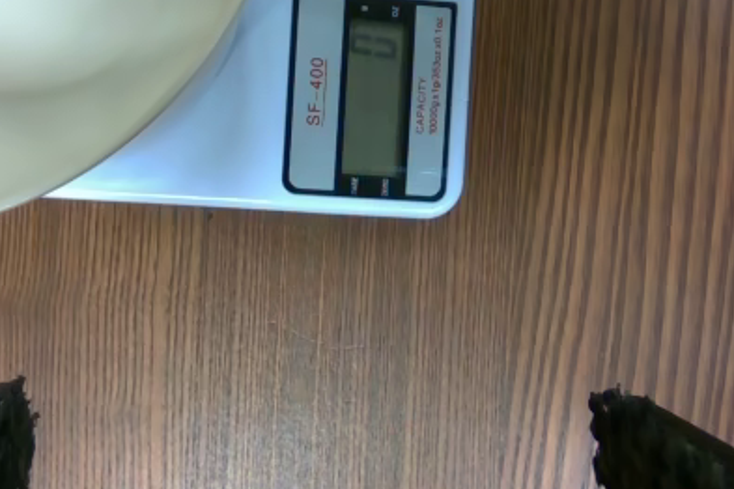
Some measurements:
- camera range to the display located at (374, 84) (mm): 203
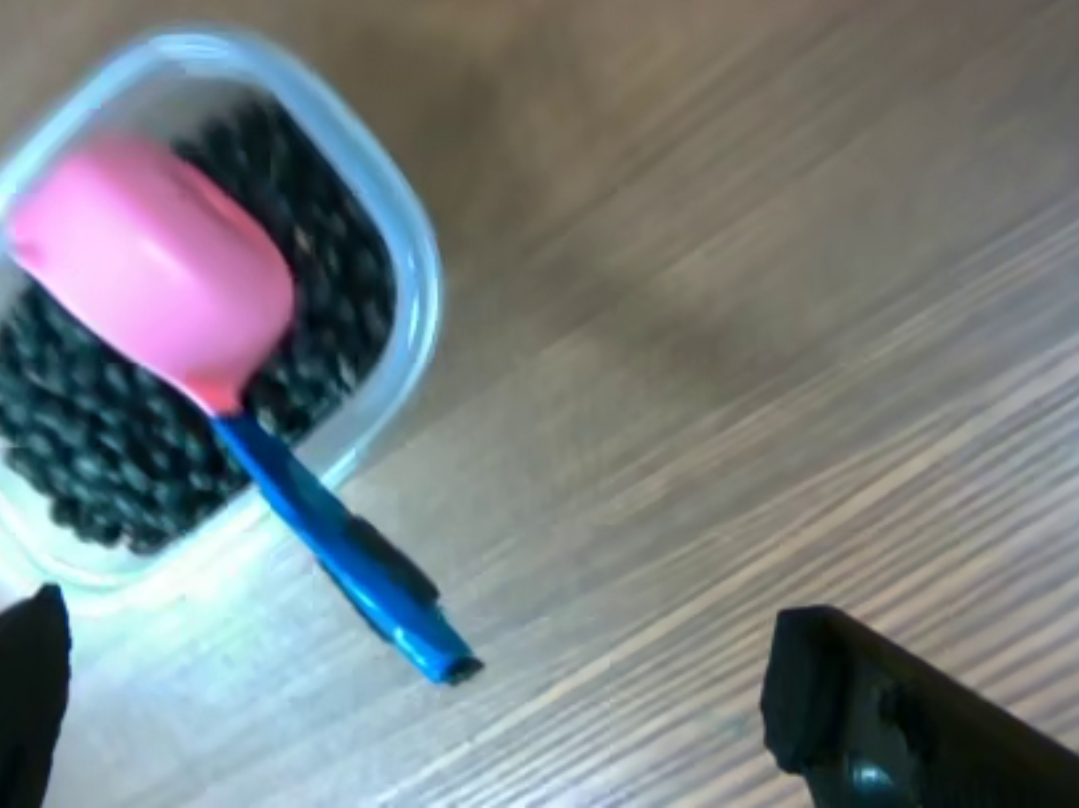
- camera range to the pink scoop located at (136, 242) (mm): 200
